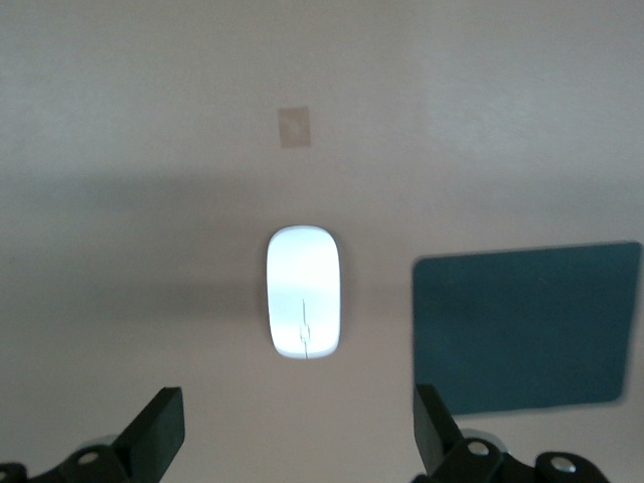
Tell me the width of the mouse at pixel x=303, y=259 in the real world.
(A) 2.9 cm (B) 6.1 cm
B
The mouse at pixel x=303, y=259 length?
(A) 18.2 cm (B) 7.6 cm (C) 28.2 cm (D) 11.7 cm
D
